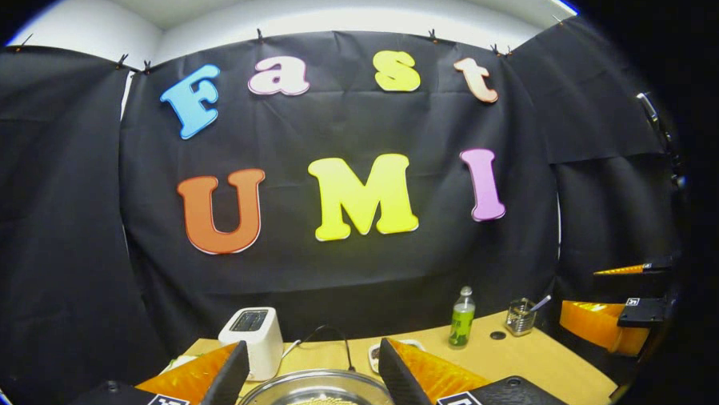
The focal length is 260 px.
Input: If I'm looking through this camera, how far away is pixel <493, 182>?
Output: 92.7 centimeters.
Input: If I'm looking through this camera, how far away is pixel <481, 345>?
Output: 58.4 centimeters.
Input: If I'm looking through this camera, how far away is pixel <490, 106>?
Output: 99.7 centimeters.
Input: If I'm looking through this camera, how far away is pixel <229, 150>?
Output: 81.4 centimeters.
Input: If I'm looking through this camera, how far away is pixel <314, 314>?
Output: 76.7 centimeters.
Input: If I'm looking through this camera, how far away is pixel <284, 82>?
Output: 87.8 centimeters.
